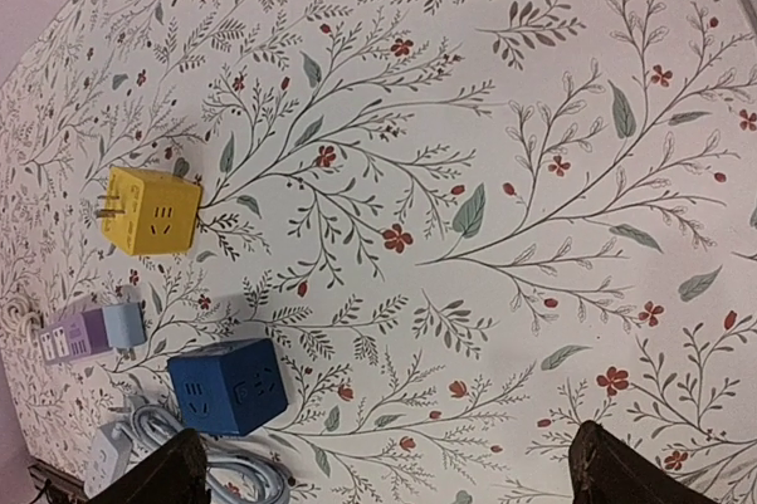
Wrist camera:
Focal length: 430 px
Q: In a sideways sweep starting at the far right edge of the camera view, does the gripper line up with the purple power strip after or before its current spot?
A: After
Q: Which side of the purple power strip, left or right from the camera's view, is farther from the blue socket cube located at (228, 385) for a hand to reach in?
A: Left
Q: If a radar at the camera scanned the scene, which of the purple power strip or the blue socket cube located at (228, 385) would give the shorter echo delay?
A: The blue socket cube
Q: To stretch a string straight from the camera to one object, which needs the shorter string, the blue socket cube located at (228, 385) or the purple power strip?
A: The blue socket cube
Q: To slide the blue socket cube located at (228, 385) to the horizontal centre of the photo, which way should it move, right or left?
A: Right
